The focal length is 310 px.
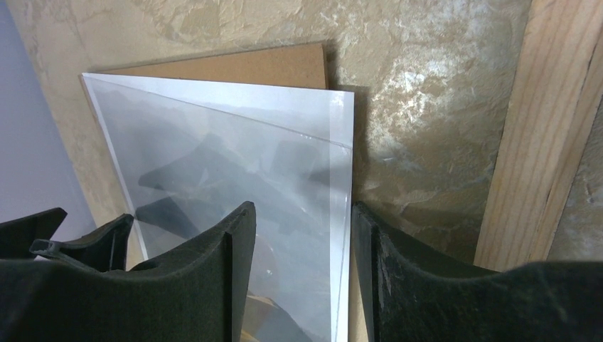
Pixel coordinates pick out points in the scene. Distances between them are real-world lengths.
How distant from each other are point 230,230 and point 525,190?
90 millimetres

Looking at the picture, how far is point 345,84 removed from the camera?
0.438 ft

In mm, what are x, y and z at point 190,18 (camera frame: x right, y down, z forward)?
(-69, -94, 182)

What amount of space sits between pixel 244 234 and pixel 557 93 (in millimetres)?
105

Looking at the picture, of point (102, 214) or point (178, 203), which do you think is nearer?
point (178, 203)

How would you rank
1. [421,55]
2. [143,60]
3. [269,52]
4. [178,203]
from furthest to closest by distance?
[178,203] > [143,60] > [269,52] > [421,55]

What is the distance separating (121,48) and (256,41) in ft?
0.521

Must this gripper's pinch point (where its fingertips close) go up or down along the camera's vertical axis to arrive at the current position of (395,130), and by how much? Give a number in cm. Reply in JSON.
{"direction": "up", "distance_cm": 3.4}

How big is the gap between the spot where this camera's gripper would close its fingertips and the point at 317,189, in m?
0.015

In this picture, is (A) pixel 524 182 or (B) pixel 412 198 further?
(B) pixel 412 198

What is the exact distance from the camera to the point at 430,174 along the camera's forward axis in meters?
0.123

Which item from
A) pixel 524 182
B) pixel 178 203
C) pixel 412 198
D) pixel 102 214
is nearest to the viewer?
pixel 524 182

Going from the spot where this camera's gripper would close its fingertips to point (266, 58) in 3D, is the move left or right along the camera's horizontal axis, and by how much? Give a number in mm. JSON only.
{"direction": "left", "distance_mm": 19}

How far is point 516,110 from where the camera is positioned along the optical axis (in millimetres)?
81

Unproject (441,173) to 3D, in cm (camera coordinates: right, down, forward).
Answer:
(5.2, -0.1, 12.0)

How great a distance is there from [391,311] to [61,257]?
28.0 cm

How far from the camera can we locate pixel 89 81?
298mm

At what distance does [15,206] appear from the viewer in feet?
1.512

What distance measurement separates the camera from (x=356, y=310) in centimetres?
17.6

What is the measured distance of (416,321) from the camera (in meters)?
0.063

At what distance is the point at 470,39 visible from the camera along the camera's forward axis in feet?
0.326

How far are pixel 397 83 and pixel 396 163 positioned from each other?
33mm

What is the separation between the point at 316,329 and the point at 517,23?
0.637 ft

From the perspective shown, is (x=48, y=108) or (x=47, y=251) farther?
(x=48, y=108)

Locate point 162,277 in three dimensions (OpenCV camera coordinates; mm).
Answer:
(-27, 19, 58)

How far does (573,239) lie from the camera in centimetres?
10.0

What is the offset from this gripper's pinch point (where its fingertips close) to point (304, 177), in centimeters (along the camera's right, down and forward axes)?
(0.0, -1.5, 1.4)
